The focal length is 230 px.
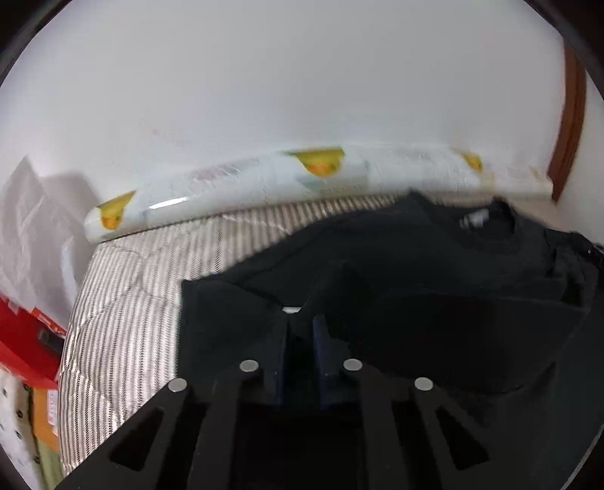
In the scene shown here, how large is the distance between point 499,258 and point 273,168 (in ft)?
0.83

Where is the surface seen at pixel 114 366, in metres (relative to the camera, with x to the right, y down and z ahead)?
(-0.150, 0.087, 0.131)

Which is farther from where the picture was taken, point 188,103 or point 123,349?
point 188,103

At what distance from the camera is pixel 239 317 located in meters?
0.14

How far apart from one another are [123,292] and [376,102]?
1.163 ft

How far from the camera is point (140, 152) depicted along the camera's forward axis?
0.22m

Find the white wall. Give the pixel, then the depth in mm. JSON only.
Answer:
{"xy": [264, 94], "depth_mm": 210}

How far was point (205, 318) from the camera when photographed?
145 millimetres

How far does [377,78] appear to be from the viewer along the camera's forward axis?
207mm

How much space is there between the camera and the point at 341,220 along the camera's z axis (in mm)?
201

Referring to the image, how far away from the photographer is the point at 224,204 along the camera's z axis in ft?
0.77

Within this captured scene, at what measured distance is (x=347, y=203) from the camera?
0.25 m

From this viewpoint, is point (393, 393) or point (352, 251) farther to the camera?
point (352, 251)

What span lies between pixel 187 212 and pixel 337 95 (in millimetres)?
218

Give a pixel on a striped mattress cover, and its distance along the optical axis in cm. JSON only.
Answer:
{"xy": [125, 302], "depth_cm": 17.2}

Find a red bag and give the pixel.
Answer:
(26, 339)

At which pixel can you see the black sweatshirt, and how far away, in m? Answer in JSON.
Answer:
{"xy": [434, 271], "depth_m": 0.164}

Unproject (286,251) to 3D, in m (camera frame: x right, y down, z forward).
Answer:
(-0.010, -0.006, 0.184)

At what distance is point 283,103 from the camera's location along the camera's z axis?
0.22m

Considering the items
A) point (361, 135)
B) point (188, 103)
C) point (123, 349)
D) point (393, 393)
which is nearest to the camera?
point (393, 393)

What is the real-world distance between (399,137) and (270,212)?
209 millimetres
